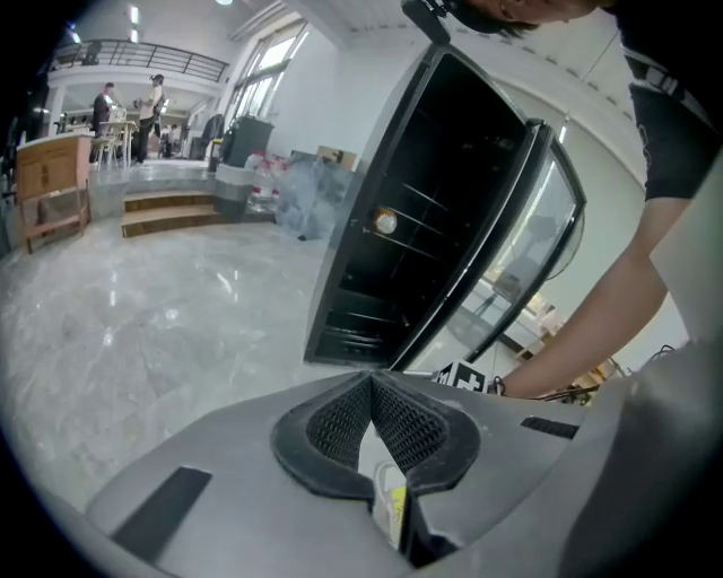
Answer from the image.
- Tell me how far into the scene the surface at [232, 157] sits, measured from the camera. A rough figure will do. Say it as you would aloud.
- fifty-nine inches
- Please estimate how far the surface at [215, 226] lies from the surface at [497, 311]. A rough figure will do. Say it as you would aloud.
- eighty-one inches
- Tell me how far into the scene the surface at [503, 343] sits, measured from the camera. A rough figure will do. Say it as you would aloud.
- fifty-eight inches
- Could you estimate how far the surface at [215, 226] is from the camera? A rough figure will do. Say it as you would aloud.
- forty-six inches
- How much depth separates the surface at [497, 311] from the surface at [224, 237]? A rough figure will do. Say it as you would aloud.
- twenty inches
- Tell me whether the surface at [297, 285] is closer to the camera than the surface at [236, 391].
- no
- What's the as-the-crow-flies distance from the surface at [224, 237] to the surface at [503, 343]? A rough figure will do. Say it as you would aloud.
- one hundred nine inches
